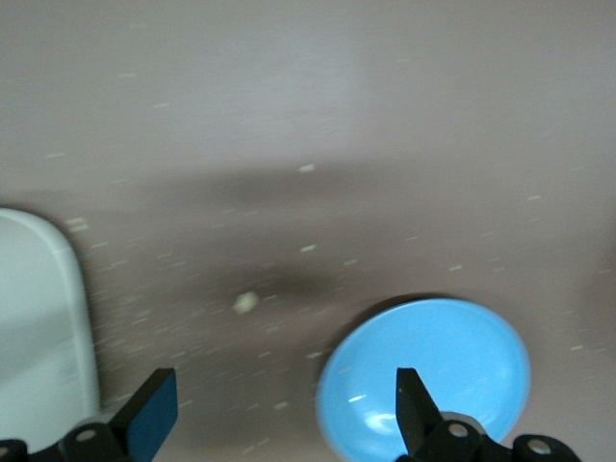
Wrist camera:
**How far ahead, along the approach direction, is the blue plate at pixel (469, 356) from the gripper fingers?**
about 19.5 cm

**For alignment with the blue plate, is a left correction of the hand required? (Y/N)**
N

